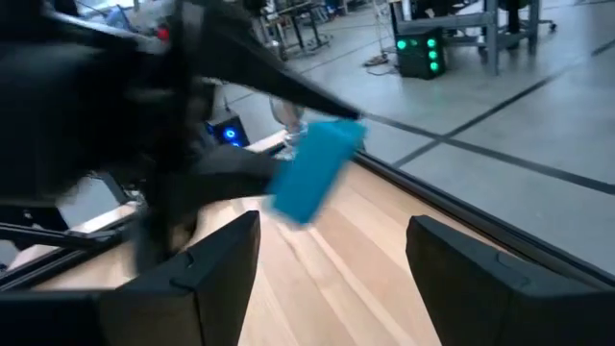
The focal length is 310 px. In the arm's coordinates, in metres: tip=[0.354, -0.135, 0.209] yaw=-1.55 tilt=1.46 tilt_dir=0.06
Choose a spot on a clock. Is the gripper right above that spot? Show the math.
Clock: pixel (317, 168)
Where the gripper would land: (336, 223)
Offset right in the picture ≈ 0.000 m
Offset up in the picture ≈ 0.001 m
Picture right, in the arm's axes = (cos(yaw), sin(yaw)) = (cos(-1.55), sin(-1.55)) = (0.021, -1.000)
Picture up, in the arm's axes = (-sin(yaw), cos(yaw)) = (1.000, 0.021)
Move = offset right × picture right + offset up × picture up = 0.000 × (0.021, -1.000) + 0.001 × (1.000, 0.021) = (0.001, 0.000) m
New position = tip + move = (0.354, -0.135) + (0.001, 0.000) = (0.355, -0.135) m
Distance to move = √(0.001² + 0.000²) = 0.001 m
Lined up (within 0.02 m)? 0.001 < 0.02, so yes
